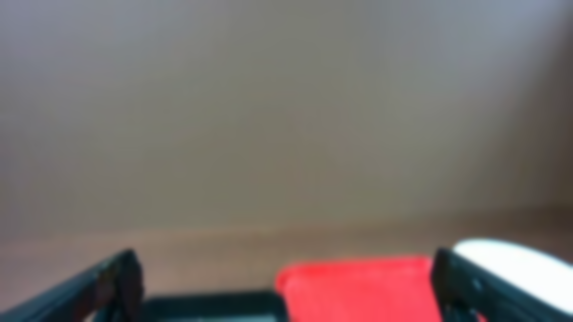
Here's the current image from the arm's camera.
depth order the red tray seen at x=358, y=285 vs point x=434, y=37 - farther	Point x=434, y=37.
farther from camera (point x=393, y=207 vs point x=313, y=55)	Point x=393, y=207.
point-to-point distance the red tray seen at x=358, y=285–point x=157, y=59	532 mm.
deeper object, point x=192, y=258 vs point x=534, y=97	Point x=534, y=97.
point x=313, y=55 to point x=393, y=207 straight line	412 mm.
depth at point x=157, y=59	538 mm.
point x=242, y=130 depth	603 mm.
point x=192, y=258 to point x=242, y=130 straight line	265 mm.
